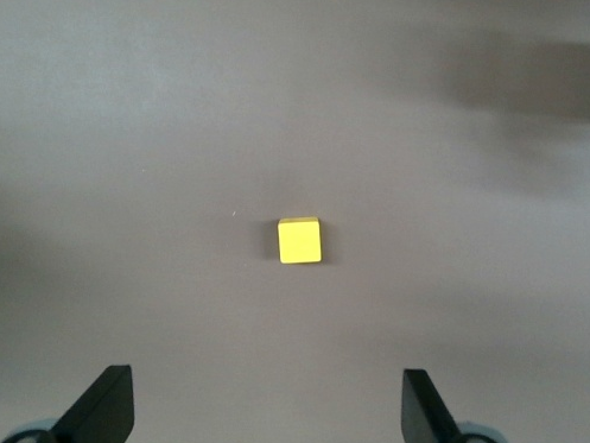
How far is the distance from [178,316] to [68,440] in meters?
0.529

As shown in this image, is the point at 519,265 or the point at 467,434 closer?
the point at 467,434

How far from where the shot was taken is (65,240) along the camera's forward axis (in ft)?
2.034

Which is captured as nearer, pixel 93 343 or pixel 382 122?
pixel 382 122

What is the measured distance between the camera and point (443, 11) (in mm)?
563

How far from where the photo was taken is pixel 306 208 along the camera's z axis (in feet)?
1.980

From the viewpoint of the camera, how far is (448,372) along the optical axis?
62.7cm

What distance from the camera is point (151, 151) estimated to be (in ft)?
1.968

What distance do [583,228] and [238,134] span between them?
46.9 cm

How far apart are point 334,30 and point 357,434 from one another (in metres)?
0.544

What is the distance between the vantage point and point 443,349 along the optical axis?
623mm

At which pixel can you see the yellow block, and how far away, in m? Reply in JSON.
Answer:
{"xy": [299, 241], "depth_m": 0.563}

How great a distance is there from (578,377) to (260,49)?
61.2 cm

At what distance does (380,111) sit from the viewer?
58.3 centimetres

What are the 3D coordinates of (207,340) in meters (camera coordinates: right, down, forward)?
(-0.120, 0.162, 0.633)

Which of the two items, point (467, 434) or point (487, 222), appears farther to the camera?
point (487, 222)

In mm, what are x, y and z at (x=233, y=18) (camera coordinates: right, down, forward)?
(-78, -256, 574)

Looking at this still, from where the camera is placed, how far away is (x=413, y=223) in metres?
0.601
